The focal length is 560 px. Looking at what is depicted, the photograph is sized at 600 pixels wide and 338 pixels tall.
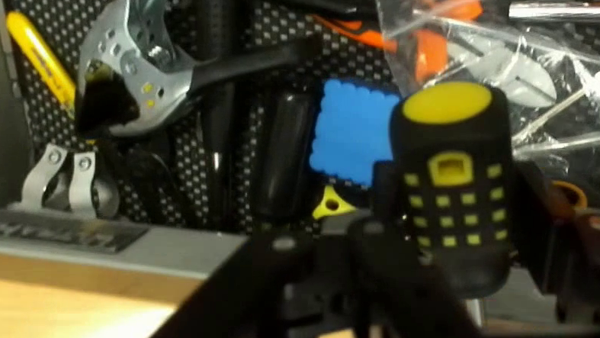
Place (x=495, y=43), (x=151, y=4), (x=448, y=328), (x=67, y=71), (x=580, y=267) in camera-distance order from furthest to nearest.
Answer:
(x=67, y=71) > (x=151, y=4) > (x=495, y=43) > (x=580, y=267) > (x=448, y=328)

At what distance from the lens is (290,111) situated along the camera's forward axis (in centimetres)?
28.6

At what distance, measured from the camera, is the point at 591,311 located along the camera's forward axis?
0.345ft

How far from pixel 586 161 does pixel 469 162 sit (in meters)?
0.141

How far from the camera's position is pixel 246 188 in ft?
1.109

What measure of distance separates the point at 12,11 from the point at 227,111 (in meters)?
0.144

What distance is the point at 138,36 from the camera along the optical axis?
286mm

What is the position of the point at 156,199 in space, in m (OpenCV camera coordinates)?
(-0.087, 0.019, 0.358)

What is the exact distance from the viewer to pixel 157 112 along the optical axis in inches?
11.59

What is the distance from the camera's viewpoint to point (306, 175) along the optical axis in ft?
0.981

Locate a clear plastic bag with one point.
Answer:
(519, 72)

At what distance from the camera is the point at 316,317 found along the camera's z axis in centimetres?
12.5

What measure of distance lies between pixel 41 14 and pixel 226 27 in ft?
0.405

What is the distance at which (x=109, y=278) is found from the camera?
0.791ft

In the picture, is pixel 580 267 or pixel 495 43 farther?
pixel 495 43

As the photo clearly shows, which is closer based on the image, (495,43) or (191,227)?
(495,43)

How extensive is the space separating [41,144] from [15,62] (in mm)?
51

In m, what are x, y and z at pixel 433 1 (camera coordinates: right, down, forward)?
(0.060, -0.075, 0.244)
